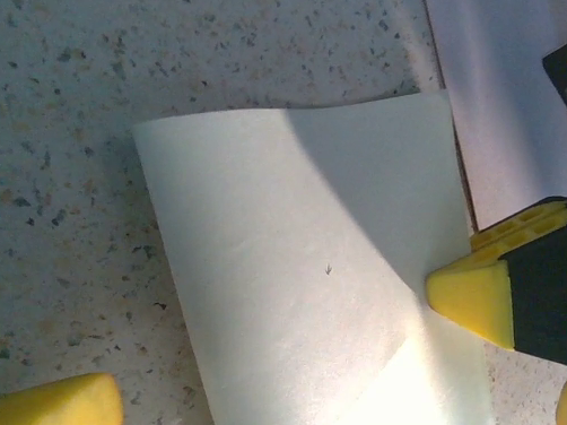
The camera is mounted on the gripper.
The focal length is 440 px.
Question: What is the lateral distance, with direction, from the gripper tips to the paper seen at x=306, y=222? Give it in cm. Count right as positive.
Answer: -1.1

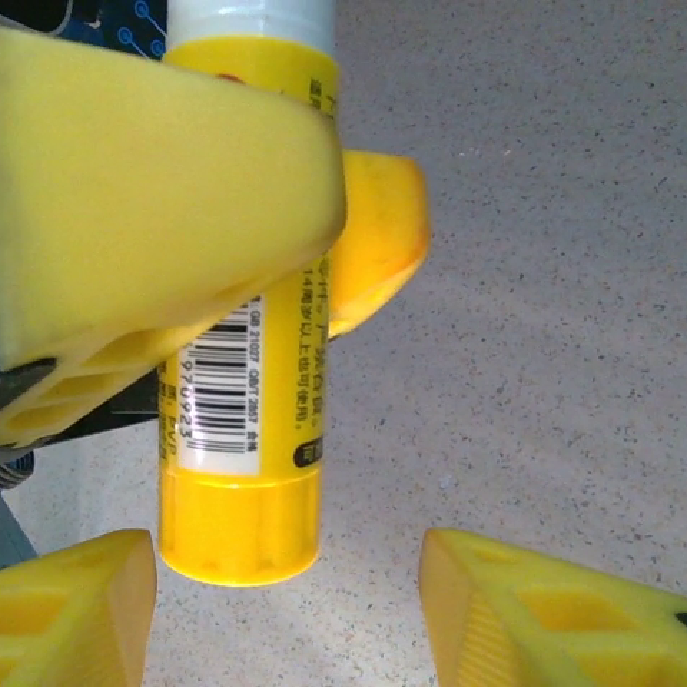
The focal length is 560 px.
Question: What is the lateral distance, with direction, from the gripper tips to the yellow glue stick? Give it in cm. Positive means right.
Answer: -0.6

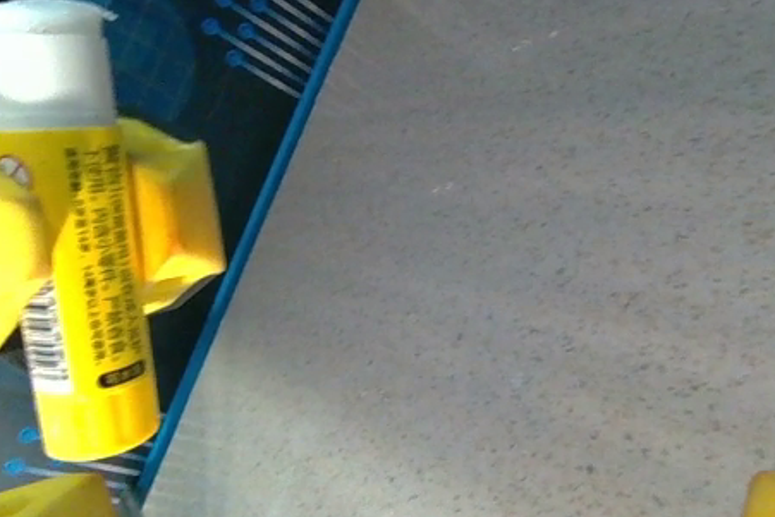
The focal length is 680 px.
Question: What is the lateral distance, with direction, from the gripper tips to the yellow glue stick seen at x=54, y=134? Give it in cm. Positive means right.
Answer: -7.2

